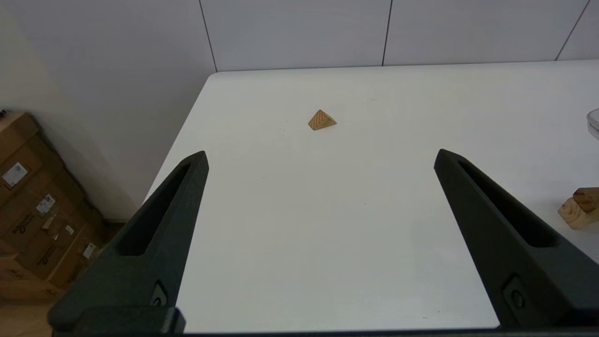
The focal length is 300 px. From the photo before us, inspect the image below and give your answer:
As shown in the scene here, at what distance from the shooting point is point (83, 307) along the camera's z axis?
0.06 metres

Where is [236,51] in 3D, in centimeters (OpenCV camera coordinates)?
(-15.5, -27.9, 69.1)

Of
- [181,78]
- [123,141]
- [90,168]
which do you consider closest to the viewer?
[181,78]

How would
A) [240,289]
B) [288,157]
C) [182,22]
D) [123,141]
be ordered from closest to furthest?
[240,289]
[288,157]
[182,22]
[123,141]

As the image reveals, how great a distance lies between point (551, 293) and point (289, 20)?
68.6cm

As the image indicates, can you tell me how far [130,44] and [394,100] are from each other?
60.2cm

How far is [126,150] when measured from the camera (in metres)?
0.91

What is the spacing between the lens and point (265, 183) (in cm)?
44.5

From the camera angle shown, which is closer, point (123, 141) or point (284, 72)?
point (284, 72)

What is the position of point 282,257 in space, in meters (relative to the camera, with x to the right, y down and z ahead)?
(-0.026, 0.100, 0.357)

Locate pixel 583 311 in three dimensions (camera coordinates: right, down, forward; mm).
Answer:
(57, 28, 61)

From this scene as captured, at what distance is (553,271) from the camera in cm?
6.7

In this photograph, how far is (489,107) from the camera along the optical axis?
587 millimetres

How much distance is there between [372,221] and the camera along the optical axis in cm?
39.3

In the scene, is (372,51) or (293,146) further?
(372,51)

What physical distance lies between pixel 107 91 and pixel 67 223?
54.9cm

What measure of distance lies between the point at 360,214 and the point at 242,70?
1.595 ft

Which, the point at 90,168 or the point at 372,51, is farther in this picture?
the point at 90,168

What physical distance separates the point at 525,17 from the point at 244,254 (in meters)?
0.77

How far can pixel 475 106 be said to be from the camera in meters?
0.59

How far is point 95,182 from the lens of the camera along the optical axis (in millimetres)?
1044

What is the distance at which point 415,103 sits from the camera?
1.963 ft

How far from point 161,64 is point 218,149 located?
1.193ft
